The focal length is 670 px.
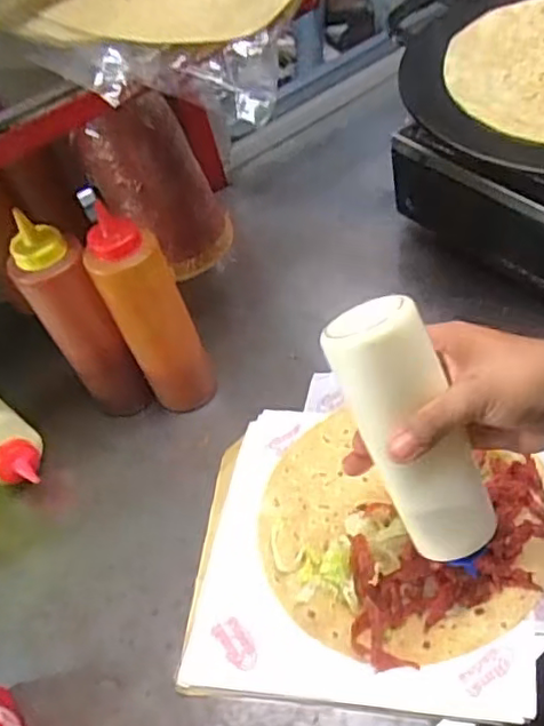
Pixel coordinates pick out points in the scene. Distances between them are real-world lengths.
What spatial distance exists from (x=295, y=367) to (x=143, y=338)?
0.542 feet

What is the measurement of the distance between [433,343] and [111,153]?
17.48 inches

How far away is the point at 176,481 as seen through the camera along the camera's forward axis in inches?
24.53

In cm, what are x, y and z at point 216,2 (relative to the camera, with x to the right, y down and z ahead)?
(-3.2, -23.8, 50.2)

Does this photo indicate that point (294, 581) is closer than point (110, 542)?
Yes

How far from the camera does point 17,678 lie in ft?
1.689

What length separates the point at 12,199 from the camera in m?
0.760

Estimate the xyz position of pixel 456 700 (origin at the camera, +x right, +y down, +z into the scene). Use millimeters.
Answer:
(128, 236, 423)

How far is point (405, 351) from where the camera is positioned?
377mm

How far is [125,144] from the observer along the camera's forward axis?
72.6 centimetres

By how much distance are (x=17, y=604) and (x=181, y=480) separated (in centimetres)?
16.6

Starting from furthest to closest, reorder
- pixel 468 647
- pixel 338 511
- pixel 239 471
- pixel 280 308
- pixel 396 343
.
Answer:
pixel 280 308, pixel 239 471, pixel 338 511, pixel 468 647, pixel 396 343

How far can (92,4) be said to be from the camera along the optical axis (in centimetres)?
51.4

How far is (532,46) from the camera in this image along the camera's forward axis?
0.705 m

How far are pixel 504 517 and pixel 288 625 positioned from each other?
19.1 cm

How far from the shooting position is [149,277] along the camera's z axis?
56.9 cm

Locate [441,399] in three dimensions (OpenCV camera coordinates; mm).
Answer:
(101, 24, 381)

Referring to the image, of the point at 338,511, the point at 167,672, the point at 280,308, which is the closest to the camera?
the point at 167,672

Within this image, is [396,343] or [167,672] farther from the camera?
[167,672]

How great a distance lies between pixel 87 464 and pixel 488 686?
16.43 inches

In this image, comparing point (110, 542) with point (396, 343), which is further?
point (110, 542)

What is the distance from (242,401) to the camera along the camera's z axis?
2.219 ft

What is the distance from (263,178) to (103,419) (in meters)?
0.423
